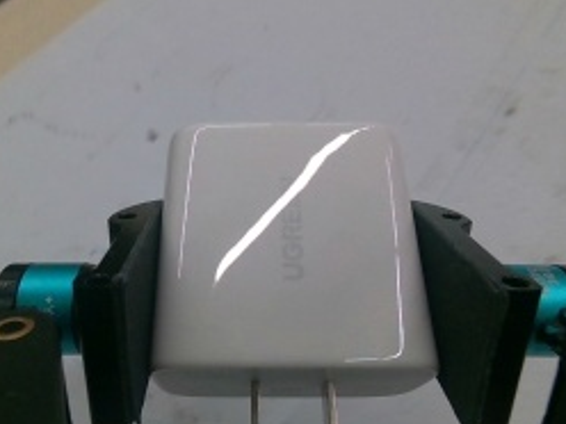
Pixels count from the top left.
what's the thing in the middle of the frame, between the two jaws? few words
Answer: a white plug-in charger
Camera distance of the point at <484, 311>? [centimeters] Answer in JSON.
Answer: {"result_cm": 7.7}
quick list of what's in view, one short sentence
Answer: A white power adapter held between two black gripper fingers with teal parts, over a pale surface.
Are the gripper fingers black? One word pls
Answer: Yes
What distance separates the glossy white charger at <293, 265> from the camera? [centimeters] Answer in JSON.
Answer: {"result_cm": 9.3}
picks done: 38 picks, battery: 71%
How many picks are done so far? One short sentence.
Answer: 38 picks are done so far.
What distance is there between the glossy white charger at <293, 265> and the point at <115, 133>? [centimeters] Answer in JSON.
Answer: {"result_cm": 14.9}
